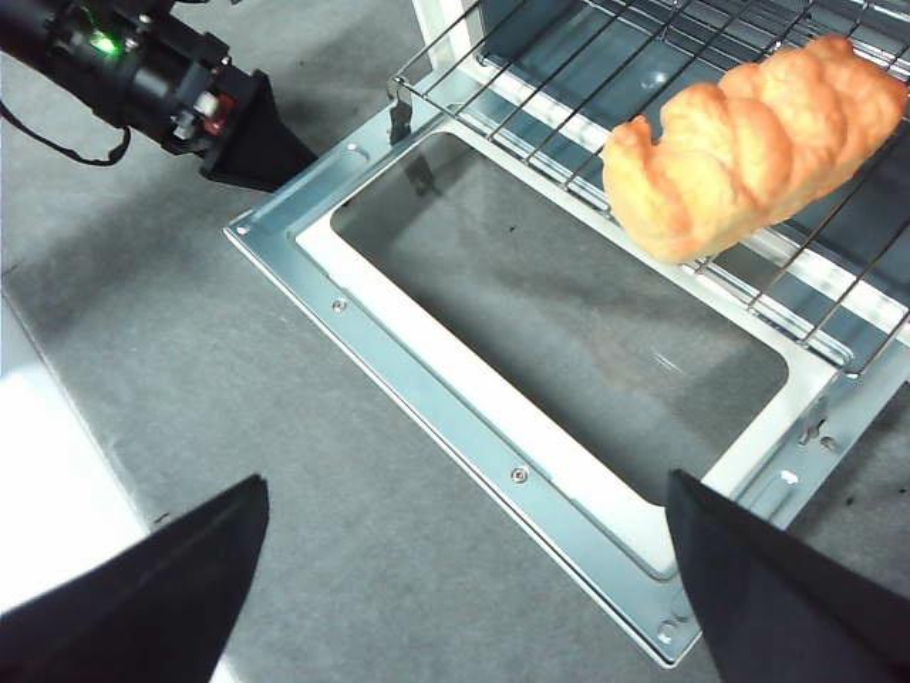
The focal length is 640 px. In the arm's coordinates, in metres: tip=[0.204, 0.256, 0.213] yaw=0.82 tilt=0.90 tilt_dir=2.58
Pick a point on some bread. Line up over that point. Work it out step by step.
Bread: at (754, 135)
Going straight down, the gripper lands at: (562, 610)
Gap right in the picture: about 0.086 m
Gap up in the picture: about 0.134 m
Picture right, in the arm's axes = (cos(yaw), sin(yaw)) = (cos(0.82), sin(0.82)) = (0.682, 0.731)
Picture up, in the arm's axes = (-sin(yaw), cos(yaw)) = (-0.731, 0.682)
Move = gap right * picture right + gap up * picture up = 0.086 * (0.682, 0.731) + 0.134 * (-0.731, 0.682) = (-0.039, 0.154) m
New position = tip + move = (0.204, 0.256) + (-0.039, 0.154) = (0.165, 0.410) m
Distance to move = sqrt((-0.039)^2 + 0.154^2) = 0.159 m
Lined up before moving (within 0.02 m)? 0.159 >= 0.02, so no
